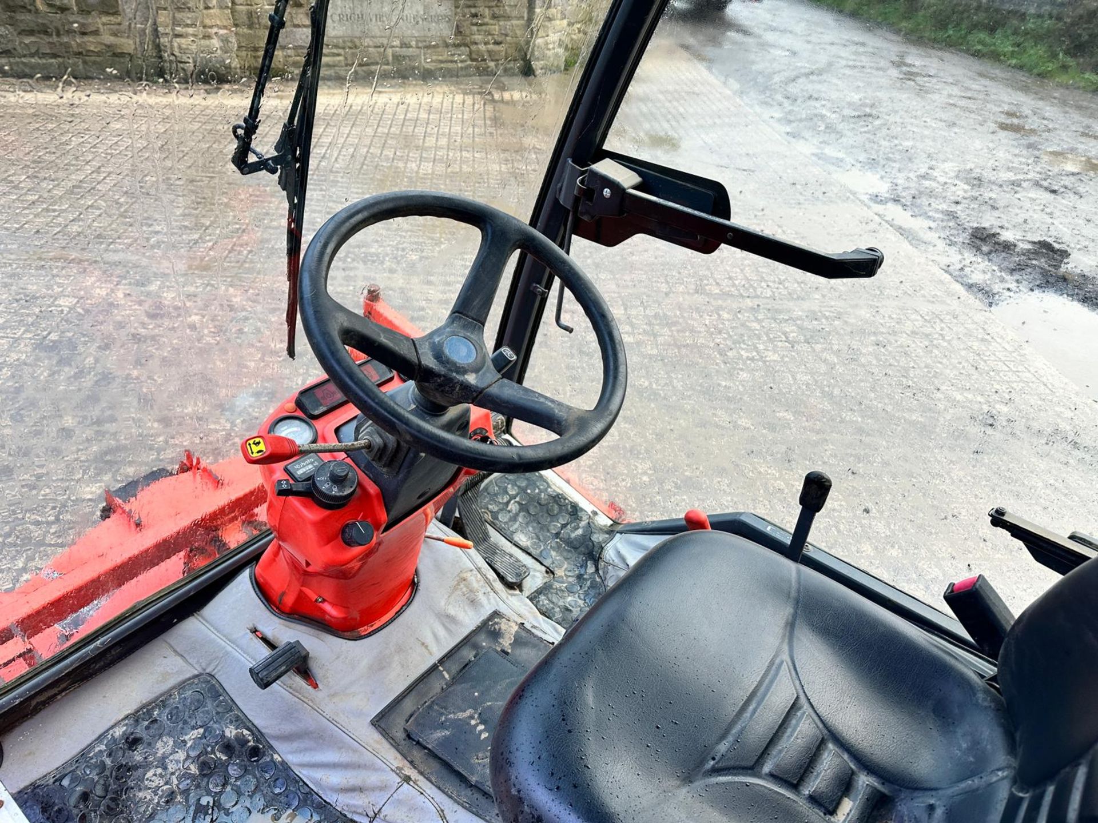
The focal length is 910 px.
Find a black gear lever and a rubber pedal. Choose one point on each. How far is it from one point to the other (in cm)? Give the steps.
Black gear lever: pixel (808, 511), depth ≈ 120.7 cm
Rubber pedal: pixel (485, 541), depth ≈ 151.1 cm
Gap across the image ≈ 45.9 cm
Depth gap = 151.1 - 120.7 = 30.4 cm
Total distance = sqrt(gap across the image^2 + depth gap^2) = sqrt(45.9^2 + 30.4^2) = 55.1 cm
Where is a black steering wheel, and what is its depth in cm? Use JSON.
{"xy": [458, 340], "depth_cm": 98.0}
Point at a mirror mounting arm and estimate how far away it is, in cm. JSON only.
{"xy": [652, 210], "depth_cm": 115.2}
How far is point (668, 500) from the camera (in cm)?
164.0
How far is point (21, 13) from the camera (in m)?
0.912
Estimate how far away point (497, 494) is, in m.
1.598
